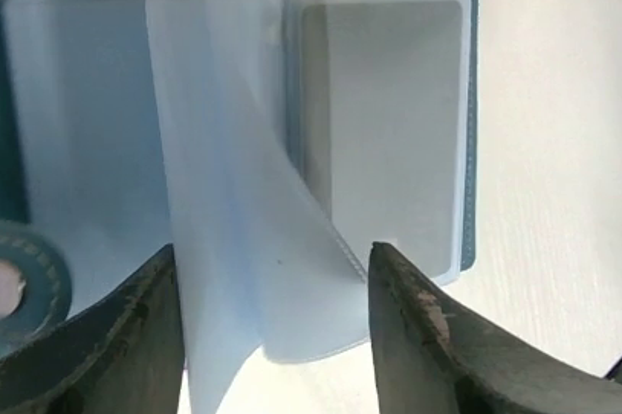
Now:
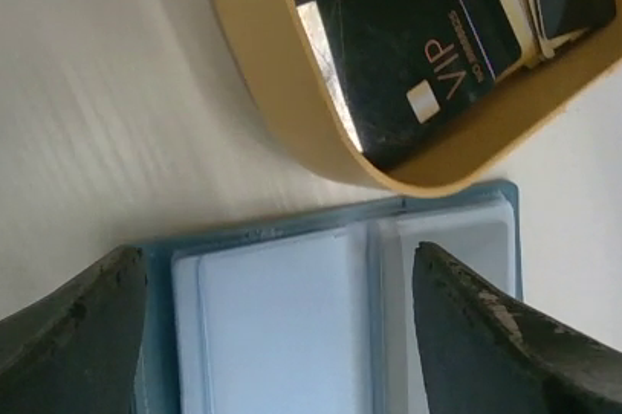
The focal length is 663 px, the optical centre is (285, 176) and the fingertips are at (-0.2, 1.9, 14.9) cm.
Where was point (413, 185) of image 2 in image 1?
out of view
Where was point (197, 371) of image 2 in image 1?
[48, 128]
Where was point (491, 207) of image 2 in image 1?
out of view
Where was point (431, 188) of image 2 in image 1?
out of view
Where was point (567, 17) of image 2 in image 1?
out of view
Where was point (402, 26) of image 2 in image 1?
out of view
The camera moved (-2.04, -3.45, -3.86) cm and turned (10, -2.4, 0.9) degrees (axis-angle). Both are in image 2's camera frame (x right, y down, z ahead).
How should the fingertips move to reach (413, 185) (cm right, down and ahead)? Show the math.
Match in image 1: out of view, so can't triangulate
Estimated depth: about 17.4 cm
Right of the camera = (x - centre x) * depth / focal length = (413 - 285) * 17.4 / 663 = 3.4 cm
Down from the camera = (y - centre y) * depth / focal length = (185 - 176) * 17.4 / 663 = 0.2 cm
Offset = (right, down, depth) - fingertips = (3.4, 0.2, 17.4) - (-0.2, 1.9, 14.9) = (3.6, -1.7, 2.5) cm
Between the fingers? no
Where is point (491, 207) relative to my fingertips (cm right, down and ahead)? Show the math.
Match in image 1: out of view, so can't triangulate
Estimated depth: about 23.9 cm
Right of the camera = (x - centre x) * depth / focal length = (491 - 285) * 23.9 / 663 = 7.4 cm
Down from the camera = (y - centre y) * depth / focal length = (207 - 176) * 23.9 / 663 = 1.1 cm
Offset = (right, down, depth) - fingertips = (7.4, 1.1, 23.9) - (-0.2, 1.9, 14.9) = (7.6, -0.8, 9.0) cm
Between the fingers? no
